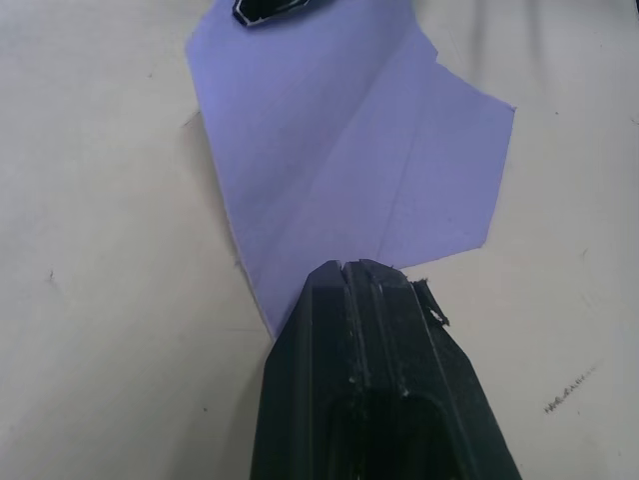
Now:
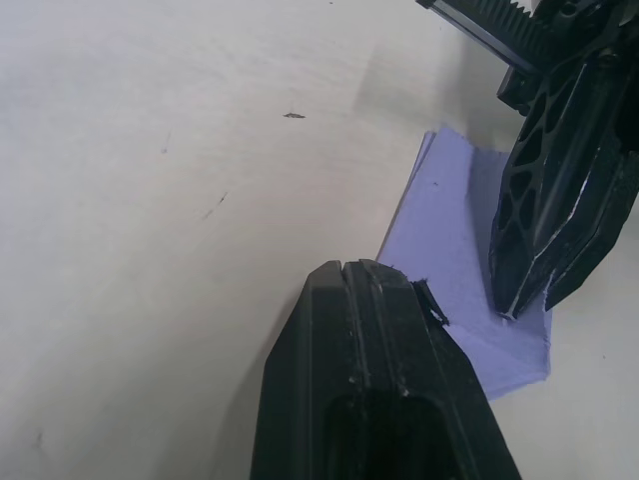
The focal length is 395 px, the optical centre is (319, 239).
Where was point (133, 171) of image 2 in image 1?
[125, 94]
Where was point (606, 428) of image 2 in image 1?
[531, 287]
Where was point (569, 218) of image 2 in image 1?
moved
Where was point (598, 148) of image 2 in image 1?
moved
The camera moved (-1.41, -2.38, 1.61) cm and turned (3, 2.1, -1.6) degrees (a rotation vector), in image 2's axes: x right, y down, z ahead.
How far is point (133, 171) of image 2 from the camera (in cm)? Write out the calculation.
Match in image 1: (125, 94)
Lens distortion: small
Without the rotation = (125, 94) rotated by (-3, -2.1, 1.6) degrees = (114, 109)
Shift in y = 109 - 171 = -62 px
Pixels from centre = 109 - 239 = -130 px
Depth = (focal length * move down - pixels from centre * move ahead) / shift = (395 * (-2.38) - (-130) * 1.61) / (-62) = (-940.1 - (-209.3)) / (-62) = -730.8 / (-62) = 11.8 cm
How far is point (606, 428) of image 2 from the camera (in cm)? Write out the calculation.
Match in image 1: (531, 287)
Lens distortion: small
Without the rotation = (531, 287) rotated by (-3, -2.1, 1.6) degrees = (513, 313)
Shift in y = 313 - 428 = -115 px
Pixels from centre = 313 - 239 = 74 px
Depth = (focal length * move down - pixels from centre * move ahead) / shift = (395 * (-2.38) - 74 * 1.61) / (-115) = (-940.1 - 119.14) / (-115) = -1059.24 / (-115) = 9.2 cm
